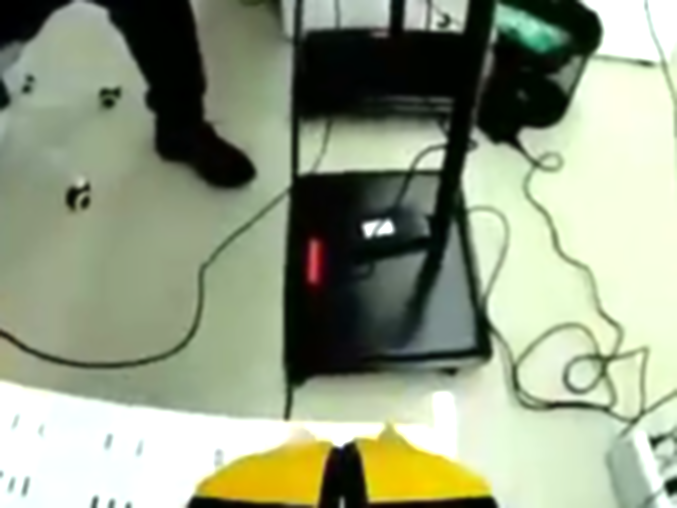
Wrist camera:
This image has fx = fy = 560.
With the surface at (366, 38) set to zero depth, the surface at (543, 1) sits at -7.7 inches.
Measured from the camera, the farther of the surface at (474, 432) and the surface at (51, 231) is the surface at (51, 231).
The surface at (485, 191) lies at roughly 48.5 inches from the camera.
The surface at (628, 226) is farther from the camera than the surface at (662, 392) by 8.8 inches.
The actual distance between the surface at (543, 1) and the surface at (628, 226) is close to 23.3 inches.
